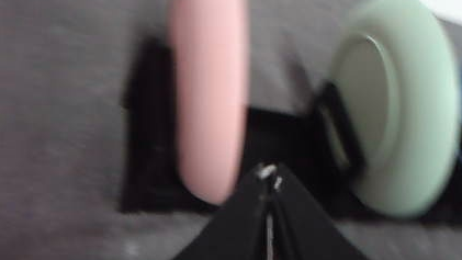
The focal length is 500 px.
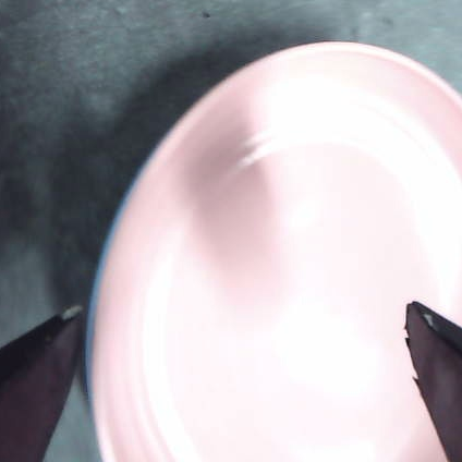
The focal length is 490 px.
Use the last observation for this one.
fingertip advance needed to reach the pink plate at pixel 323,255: 0.077m.
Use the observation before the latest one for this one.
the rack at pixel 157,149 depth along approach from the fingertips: 0.190m.
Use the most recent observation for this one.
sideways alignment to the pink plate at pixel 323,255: Right 0.031m.
